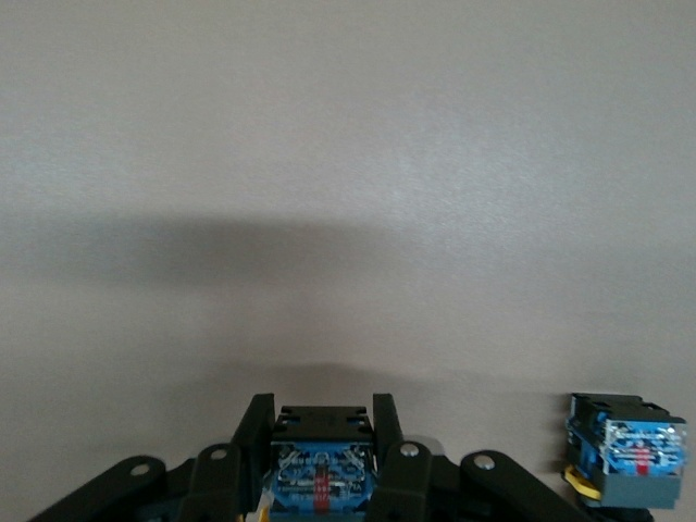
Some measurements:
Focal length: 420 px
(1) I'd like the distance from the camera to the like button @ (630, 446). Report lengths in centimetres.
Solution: around 17.2 cm
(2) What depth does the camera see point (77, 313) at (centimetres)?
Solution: around 18.8 cm
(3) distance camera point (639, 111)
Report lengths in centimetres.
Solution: around 18.2 cm
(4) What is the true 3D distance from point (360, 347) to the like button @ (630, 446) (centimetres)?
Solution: around 11.9 cm
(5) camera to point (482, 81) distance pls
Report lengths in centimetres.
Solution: around 18.0 cm
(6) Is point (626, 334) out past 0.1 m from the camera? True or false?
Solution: true
